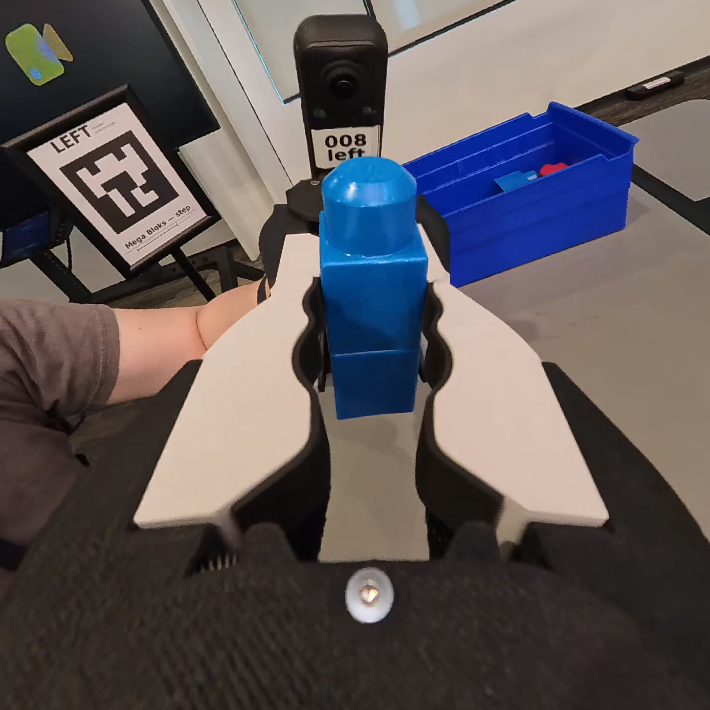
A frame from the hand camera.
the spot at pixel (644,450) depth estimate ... 11.0 in
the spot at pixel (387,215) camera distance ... 4.2 in
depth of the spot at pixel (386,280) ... 4.6 in
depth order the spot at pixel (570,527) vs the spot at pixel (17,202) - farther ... the spot at pixel (17,202)
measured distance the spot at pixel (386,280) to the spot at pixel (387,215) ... 0.8 in
